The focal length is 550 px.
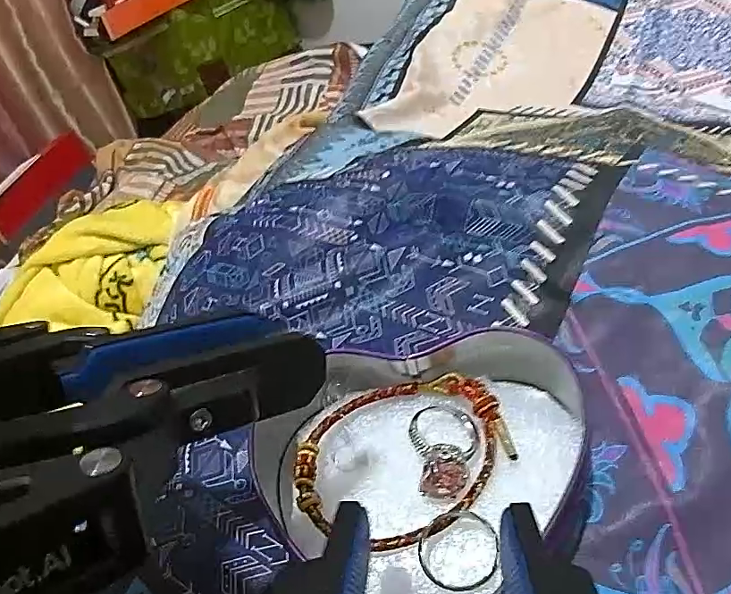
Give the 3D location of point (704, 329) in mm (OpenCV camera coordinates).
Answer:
(116, 8, 164)

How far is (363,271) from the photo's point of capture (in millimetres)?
239

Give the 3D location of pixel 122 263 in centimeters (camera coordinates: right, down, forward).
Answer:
(-21.8, -3.6, 46.4)

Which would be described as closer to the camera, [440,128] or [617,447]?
[617,447]

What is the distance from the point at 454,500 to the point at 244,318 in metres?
0.076

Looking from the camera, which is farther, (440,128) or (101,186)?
(101,186)

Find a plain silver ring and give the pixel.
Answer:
[457,553]

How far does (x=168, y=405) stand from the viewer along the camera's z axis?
10.0cm

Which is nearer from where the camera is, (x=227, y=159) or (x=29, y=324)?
(x=29, y=324)

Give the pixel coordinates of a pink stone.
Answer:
(445,468)

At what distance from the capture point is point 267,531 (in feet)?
0.558

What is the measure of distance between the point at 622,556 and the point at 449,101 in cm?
42.4

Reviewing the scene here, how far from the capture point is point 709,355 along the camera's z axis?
0.519ft

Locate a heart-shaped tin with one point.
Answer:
(566, 412)

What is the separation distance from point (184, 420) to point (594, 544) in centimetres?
12.3

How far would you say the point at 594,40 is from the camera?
0.490m

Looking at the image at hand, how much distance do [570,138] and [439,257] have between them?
13.1cm

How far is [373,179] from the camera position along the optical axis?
0.277 m

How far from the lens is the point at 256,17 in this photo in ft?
4.930

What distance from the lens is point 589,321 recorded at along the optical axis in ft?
0.620
